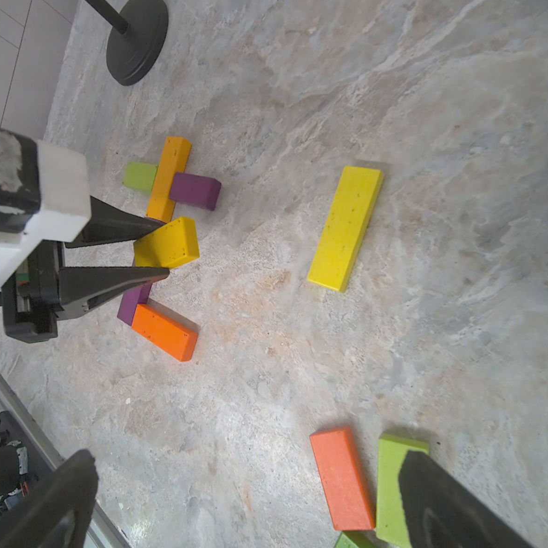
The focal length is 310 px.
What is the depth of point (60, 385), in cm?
46.5
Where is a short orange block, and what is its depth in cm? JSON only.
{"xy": [169, 335], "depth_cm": 33.4}
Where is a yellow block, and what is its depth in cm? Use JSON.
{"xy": [361, 181], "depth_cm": 24.3}
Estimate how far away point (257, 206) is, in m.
0.310
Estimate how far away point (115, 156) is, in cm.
45.6
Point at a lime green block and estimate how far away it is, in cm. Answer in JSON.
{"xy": [395, 446], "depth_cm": 20.9}
